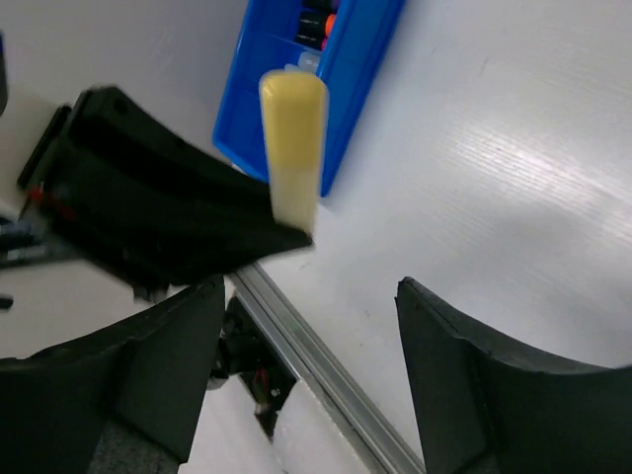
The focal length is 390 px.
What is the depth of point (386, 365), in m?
0.45
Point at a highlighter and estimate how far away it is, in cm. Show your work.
Position in the image: (293, 138)
Edge pixels: (265, 151), (323, 151)
Apparent size = 323 − 265 = 58 px
Physical size ≈ 2.4 cm
Depth = focal length × physical size / apparent size = 390 × 2.4 / 58 = 16.1 cm
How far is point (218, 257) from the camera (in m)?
0.21
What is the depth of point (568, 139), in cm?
32.0
